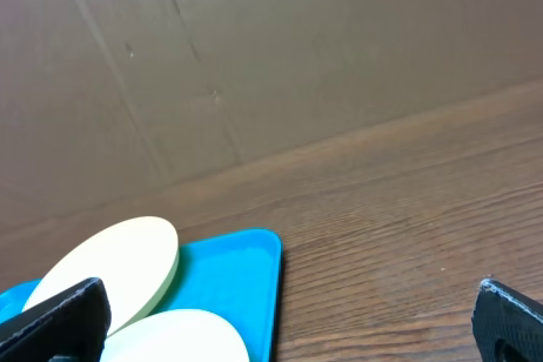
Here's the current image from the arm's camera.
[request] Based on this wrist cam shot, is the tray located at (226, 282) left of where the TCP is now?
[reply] yes
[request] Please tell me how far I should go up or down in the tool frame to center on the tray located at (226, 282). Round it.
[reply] For the arm to point straight at the tray located at (226, 282), its up/down shift in the gripper frame is 21 cm down.
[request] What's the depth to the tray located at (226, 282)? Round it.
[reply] In this image, the depth of the tray located at (226, 282) is roughly 39 cm.
